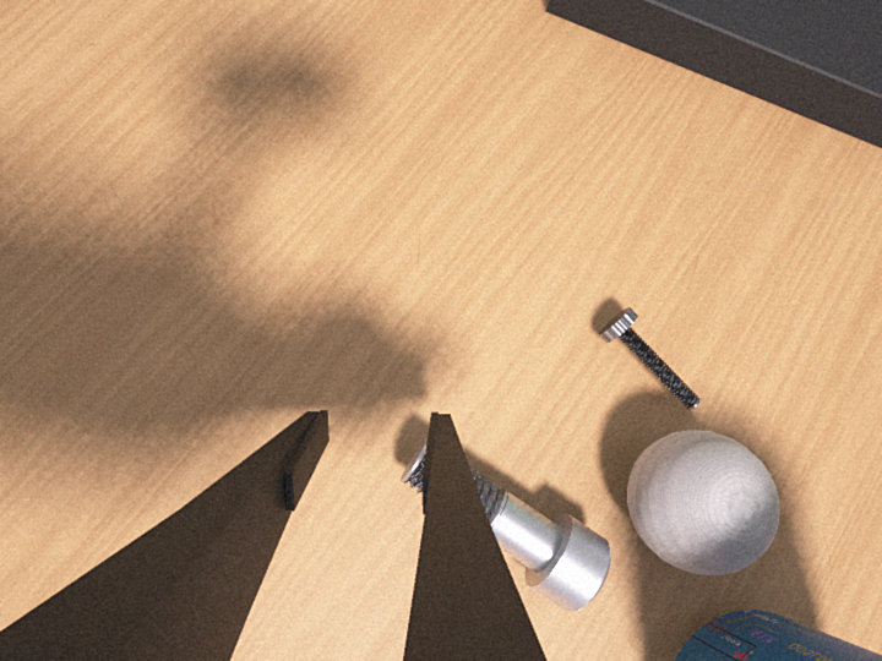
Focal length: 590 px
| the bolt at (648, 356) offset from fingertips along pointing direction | 3.9 cm |
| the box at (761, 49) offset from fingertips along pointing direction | 8.7 cm |
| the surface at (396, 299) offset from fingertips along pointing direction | 4.1 cm |
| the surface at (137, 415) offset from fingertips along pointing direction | 0.9 cm |
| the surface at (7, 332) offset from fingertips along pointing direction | 1.4 cm |
